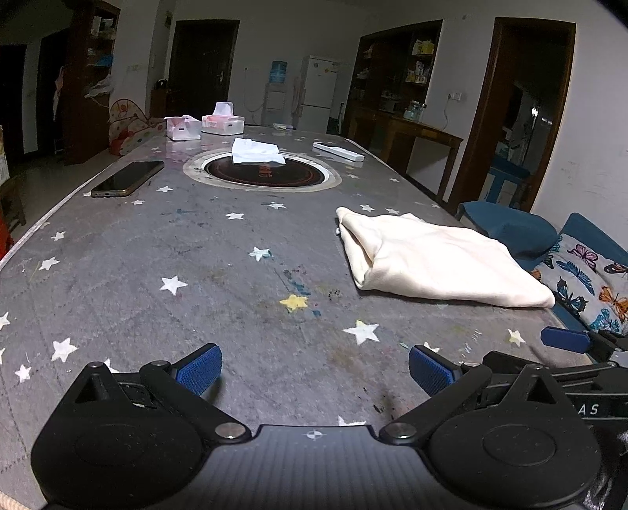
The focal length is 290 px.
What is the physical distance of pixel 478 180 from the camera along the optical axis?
7.523ft

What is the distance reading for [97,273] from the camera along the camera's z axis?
0.716ft

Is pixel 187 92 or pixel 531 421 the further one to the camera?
pixel 187 92

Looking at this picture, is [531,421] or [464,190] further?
[464,190]

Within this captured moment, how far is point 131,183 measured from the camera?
14.89 inches

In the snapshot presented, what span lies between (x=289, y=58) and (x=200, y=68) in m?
1.45

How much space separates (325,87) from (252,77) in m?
1.22

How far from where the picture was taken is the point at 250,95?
402.7 cm

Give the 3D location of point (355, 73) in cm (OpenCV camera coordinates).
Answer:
(67.2, -346.2, 408.7)

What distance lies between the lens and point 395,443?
0.189 feet

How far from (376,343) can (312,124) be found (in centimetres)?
471.4

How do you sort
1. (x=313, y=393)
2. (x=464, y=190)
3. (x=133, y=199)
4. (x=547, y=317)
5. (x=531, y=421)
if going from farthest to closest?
(x=464, y=190) → (x=133, y=199) → (x=547, y=317) → (x=313, y=393) → (x=531, y=421)

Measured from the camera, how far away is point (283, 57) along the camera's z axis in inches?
147.50

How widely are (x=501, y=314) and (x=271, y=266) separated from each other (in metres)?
0.26

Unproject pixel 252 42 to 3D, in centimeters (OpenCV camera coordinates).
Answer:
(-101.8, -373.9, 349.0)

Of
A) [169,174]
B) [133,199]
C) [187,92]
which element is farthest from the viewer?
[187,92]

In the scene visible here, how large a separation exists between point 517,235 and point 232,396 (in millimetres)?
1427

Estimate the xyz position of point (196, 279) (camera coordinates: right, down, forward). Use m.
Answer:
(-0.104, 0.003, 0.239)

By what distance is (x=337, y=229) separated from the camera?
14.10 inches

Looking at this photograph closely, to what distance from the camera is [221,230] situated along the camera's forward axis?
316mm

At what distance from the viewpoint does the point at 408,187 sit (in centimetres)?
61.8

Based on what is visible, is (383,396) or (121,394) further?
(383,396)

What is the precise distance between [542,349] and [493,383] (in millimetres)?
249
